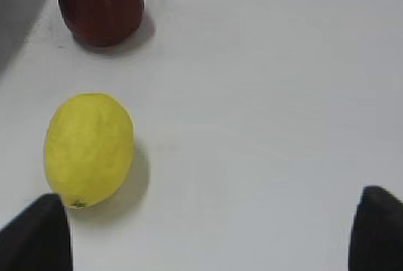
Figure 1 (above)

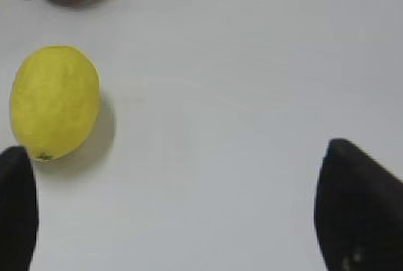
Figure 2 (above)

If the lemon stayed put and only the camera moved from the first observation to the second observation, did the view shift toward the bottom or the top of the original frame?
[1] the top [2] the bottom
2
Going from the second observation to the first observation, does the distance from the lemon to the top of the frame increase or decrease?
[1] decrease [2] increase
2
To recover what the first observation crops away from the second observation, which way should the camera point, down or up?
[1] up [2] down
2
